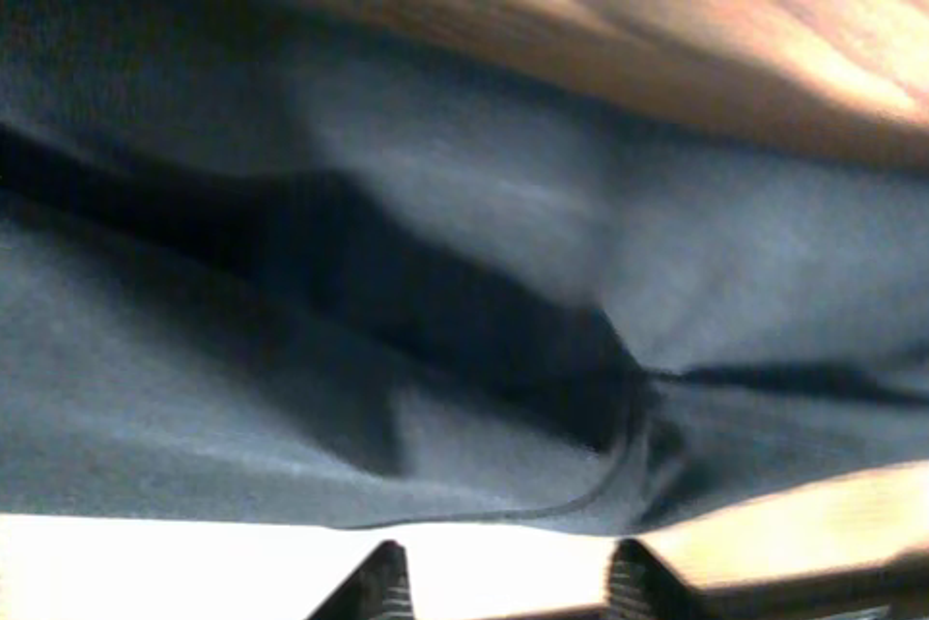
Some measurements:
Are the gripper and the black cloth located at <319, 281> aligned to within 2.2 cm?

no

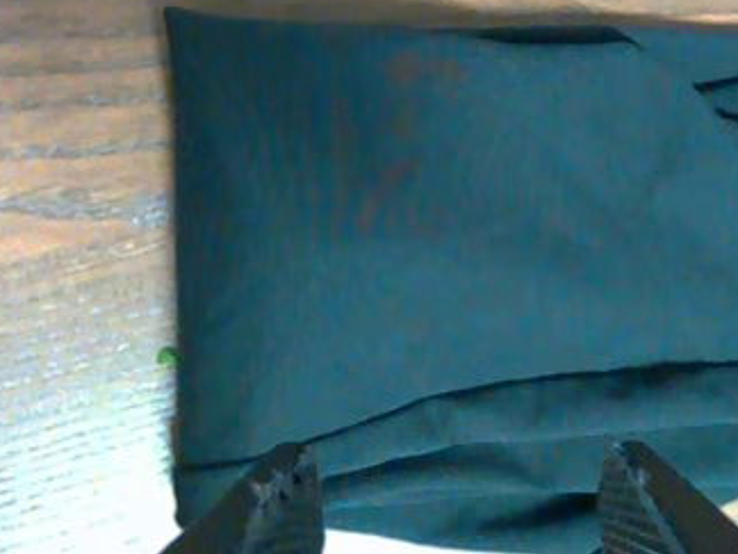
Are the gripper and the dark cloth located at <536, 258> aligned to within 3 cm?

no

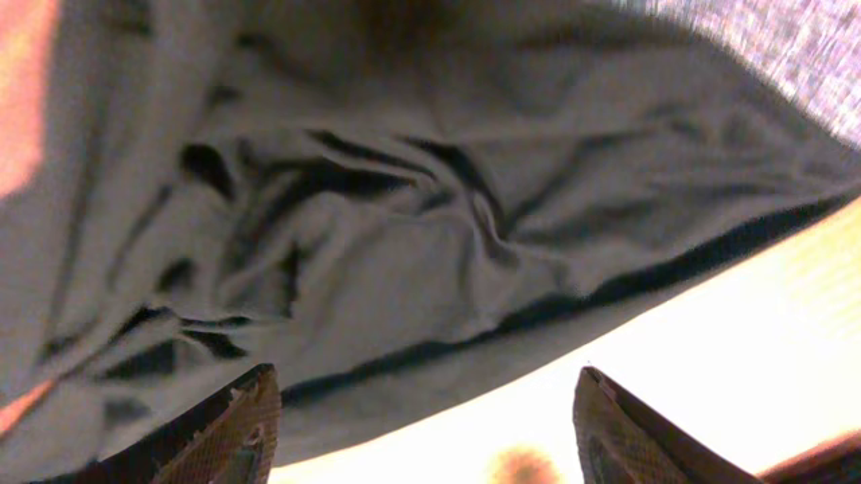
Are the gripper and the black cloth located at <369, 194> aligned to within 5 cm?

yes

